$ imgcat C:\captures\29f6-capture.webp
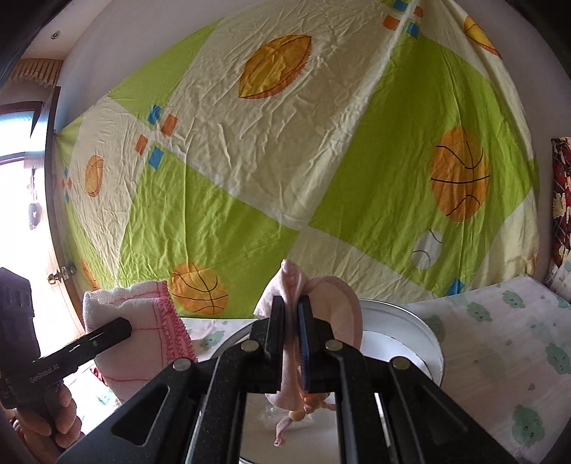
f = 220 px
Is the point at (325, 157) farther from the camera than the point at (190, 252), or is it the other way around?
the point at (190, 252)
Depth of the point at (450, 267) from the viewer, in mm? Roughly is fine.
approx. 324 millimeters
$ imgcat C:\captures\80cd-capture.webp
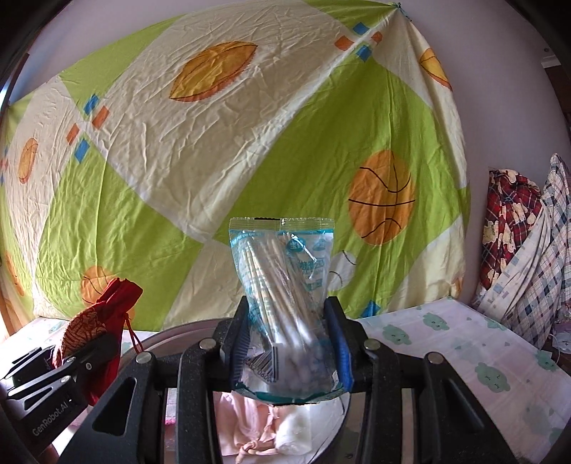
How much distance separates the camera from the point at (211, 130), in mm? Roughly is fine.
approx. 285 millimeters
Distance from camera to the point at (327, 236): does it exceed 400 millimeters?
no
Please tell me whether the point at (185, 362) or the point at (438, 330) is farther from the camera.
the point at (438, 330)
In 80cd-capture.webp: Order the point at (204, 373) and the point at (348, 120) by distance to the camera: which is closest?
the point at (204, 373)
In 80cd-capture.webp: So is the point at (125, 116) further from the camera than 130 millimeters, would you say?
yes
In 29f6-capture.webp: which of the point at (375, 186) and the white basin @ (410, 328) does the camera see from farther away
the point at (375, 186)
